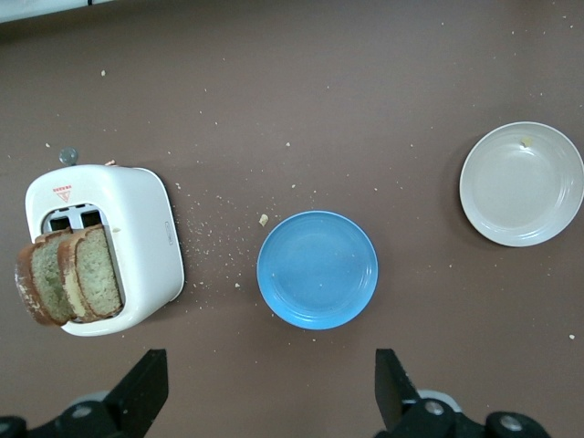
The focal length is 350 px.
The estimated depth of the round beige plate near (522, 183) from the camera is five hundred sixty-four millimetres.
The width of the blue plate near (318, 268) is one hundred ninety-eight millimetres.
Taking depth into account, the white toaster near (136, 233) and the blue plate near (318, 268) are two hundred eighty-seven millimetres apart.
